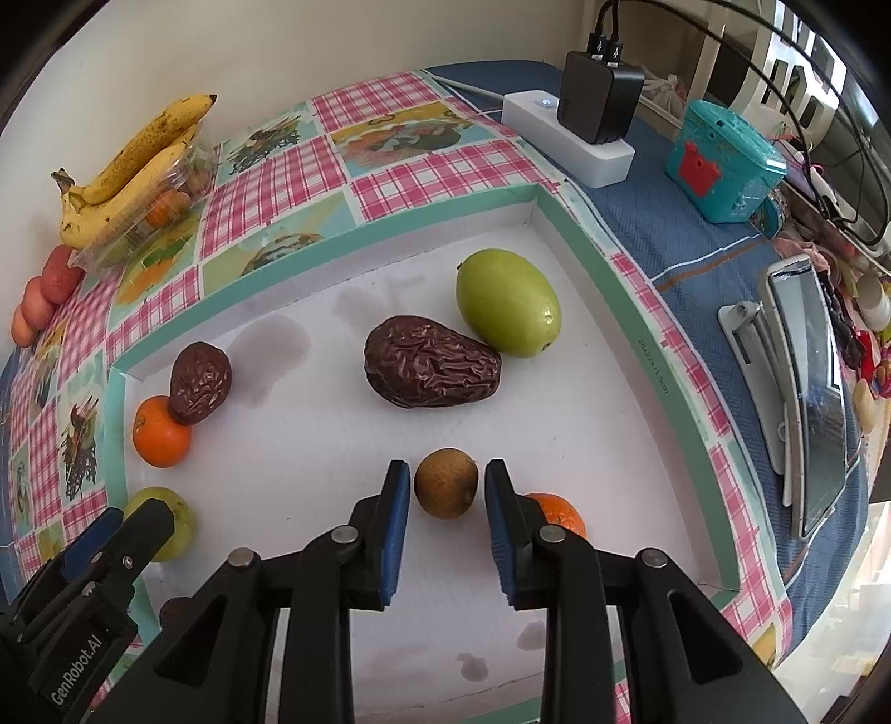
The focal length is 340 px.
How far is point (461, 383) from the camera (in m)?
0.130
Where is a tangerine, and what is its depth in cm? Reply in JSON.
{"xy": [162, 441], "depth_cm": 12.4}
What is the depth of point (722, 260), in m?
0.168
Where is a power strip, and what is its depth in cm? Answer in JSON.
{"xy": [530, 111], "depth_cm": 19.3}
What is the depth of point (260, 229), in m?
0.189
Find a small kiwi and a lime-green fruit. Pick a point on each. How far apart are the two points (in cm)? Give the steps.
Small kiwi: pixel (446, 476), depth ≈ 11.5 cm
Lime-green fruit: pixel (508, 302), depth ≈ 12.6 cm
Gap across the image ≈ 6.7 cm
Depth gap = 12.6 - 11.5 = 1.1 cm
Distance = sqrt(gap across the image^2 + depth gap^2) = sqrt(6.7^2 + 1.1^2) = 6.8 cm
